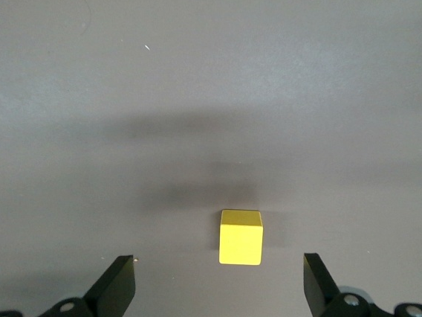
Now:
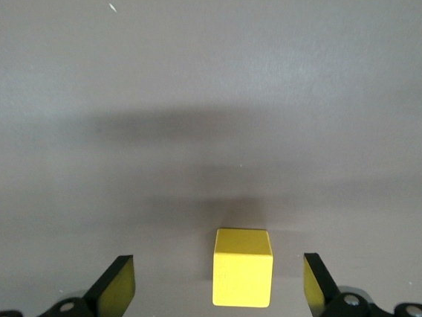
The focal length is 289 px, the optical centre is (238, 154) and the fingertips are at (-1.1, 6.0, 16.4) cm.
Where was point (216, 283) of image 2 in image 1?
[221, 251]
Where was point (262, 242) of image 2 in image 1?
[256, 219]
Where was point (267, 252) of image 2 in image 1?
[259, 225]
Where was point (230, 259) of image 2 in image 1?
[232, 229]
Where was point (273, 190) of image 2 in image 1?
[267, 178]
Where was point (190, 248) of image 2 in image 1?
[200, 224]
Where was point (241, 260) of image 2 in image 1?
[240, 230]
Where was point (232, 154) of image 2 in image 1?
[233, 151]
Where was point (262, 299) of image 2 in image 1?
[255, 259]
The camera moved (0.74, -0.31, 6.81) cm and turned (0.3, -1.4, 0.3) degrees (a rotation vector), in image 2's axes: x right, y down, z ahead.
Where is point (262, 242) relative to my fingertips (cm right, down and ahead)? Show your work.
Same point in image 1: (256, 219)
Lens distortion: small
With the camera's turn undone = (256, 219) rotated by (-0.3, 1.4, -0.3) degrees = (263, 221)
Disparity in y = 221 - 242 = -21 px
Pixels from centre = 221 - 154 = 67 px
Depth = (focal length · move down - pixels from centre · move ahead) / disparity = (289 · (-0.31) - 67 · 6.81) / (-21) = (-89.59 - 456.27) / (-21) = -545.86 / (-21) = 26.0 cm
Right of the camera = (x - centre x) · depth / focal length = (262 - 238) · 26.0 / 289 = 2.2 cm
Down from the camera = (y - centre y) · depth / focal length = (242 - 154) · 26.0 / 289 = 7.9 cm
Offset = (right, down, depth) - fingertips = (2.2, 7.9, 26.0) - (-1.1, 6.0, 16.4) = (3.3, 1.9, 9.6) cm
Is that point where the fingertips would close? no
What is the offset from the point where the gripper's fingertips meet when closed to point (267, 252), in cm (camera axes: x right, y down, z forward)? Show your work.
Same point in image 1: (259, 225)
Lens distortion: small
With the camera's turn undone = (259, 225) rotated by (-0.3, 1.4, -0.3) degrees = (267, 227)
Disparity in y = 227 - 252 = -25 px
Pixels from centre = 227 - 154 = 73 px
Depth = (focal length · move down - pixels from centre · move ahead) / disparity = (289 · (-0.31) - 73 · 6.81) / (-25) = (-89.59 - 497.13) / (-25) = -586.72 / (-25) = 23.5 cm
Right of the camera = (x - centre x) · depth / focal length = (267 - 238) · 23.5 / 289 = 2.4 cm
Down from the camera = (y - centre y) · depth / focal length = (252 - 154) · 23.5 / 289 = 8.0 cm
Offset = (right, down, depth) - fingertips = (2.4, 8.0, 23.5) - (-1.1, 6.0, 16.4) = (3.5, 2.0, 7.1) cm
Is that point where the fingertips would close? no
